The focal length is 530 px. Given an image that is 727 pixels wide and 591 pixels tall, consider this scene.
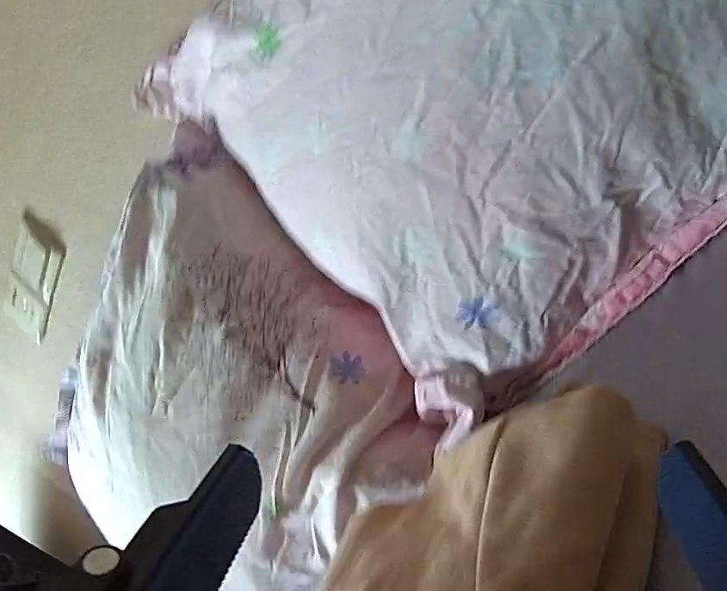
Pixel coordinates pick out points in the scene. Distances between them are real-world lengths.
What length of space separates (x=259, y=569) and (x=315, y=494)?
0.400ft

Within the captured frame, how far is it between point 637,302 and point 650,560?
164mm

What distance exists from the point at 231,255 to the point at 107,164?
0.805 ft

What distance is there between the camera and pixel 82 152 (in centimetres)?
51.6

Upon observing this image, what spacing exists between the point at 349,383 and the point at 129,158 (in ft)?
1.109

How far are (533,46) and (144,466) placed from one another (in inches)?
17.75

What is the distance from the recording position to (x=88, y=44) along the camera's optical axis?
458 mm

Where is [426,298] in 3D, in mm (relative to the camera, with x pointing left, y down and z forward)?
(-36, 1, 306)

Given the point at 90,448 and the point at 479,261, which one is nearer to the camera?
the point at 479,261

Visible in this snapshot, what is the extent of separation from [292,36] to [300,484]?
0.314m

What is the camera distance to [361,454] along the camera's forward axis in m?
0.372

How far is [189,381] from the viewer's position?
40.3cm

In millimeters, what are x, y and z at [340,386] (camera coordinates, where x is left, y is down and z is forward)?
(18, 65, 380)

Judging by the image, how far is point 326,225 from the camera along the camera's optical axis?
32.3 centimetres

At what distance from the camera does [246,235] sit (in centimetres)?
39.0

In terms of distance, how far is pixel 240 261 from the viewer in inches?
15.30

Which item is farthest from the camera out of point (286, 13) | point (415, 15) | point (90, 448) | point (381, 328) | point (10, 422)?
point (10, 422)

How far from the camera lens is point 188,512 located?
0.086m

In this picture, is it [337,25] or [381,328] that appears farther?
[381,328]

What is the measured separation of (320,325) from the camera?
0.384 m

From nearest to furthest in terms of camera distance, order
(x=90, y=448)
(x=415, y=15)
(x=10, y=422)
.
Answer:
(x=415, y=15), (x=90, y=448), (x=10, y=422)

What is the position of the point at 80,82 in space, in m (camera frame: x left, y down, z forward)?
(0.313, -0.225, 0.479)
